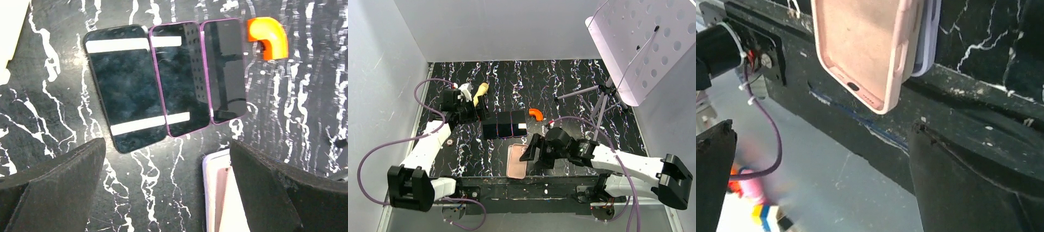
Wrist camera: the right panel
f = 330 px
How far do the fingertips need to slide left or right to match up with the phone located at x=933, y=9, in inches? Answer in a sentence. For the fingers to line up with the phone located at x=933, y=9, the hand should shift 2.6 in right.
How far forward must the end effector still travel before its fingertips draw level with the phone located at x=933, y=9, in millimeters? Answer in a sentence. The gripper's remaining advance to be level with the phone located at x=933, y=9 is 77 mm.
